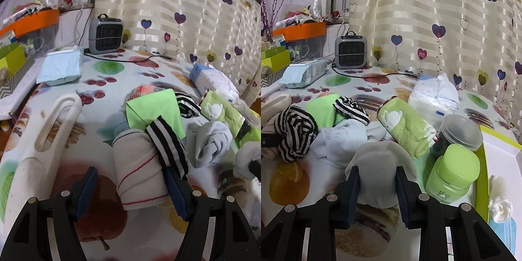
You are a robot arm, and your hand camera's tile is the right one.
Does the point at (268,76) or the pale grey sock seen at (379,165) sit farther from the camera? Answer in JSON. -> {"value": "point at (268,76)"}
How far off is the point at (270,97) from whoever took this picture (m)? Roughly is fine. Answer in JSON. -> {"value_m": 0.28}
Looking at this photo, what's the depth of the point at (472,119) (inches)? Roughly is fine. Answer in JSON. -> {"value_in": 13}
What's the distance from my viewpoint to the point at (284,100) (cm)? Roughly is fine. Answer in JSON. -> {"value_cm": 25}
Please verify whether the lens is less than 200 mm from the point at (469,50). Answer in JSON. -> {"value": false}
